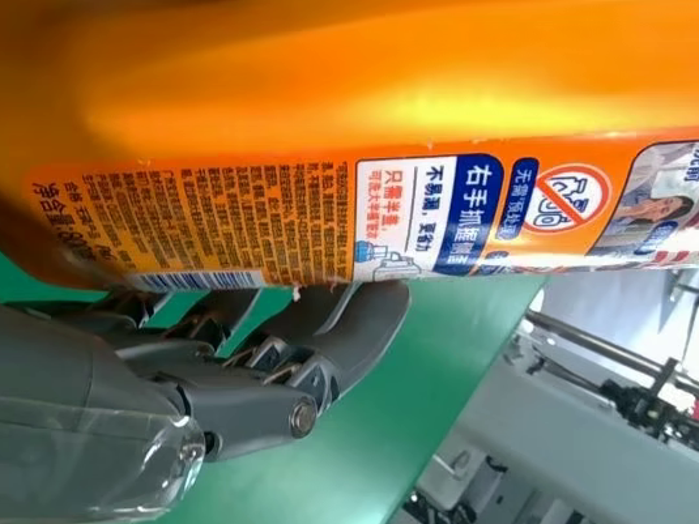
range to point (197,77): 92 millimetres
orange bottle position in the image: (396,65)
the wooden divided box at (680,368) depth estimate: no wooden divided box visible
